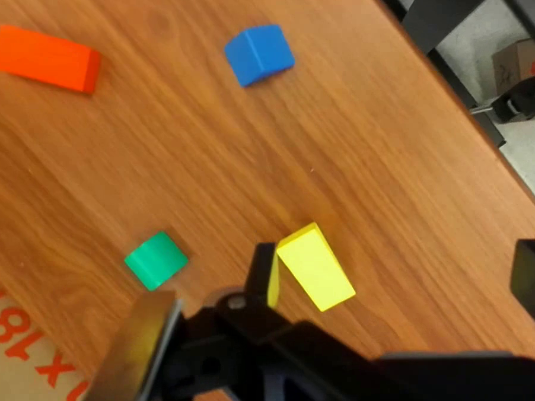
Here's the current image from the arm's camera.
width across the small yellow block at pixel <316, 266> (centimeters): 3.3
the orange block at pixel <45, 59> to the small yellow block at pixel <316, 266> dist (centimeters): 22.2
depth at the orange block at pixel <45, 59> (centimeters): 28.1
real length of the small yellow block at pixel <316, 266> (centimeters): 6.0
